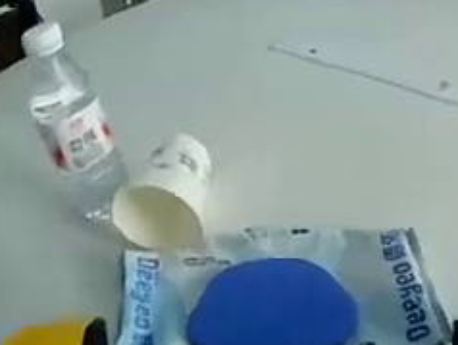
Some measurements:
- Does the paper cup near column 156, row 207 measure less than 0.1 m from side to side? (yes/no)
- Yes.
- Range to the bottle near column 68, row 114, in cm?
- 28.6 cm.
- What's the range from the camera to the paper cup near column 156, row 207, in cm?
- 30.7 cm.
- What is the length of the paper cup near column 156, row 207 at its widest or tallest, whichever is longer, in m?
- 0.093 m.
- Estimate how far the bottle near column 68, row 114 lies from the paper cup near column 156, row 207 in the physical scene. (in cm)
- 10.1 cm.
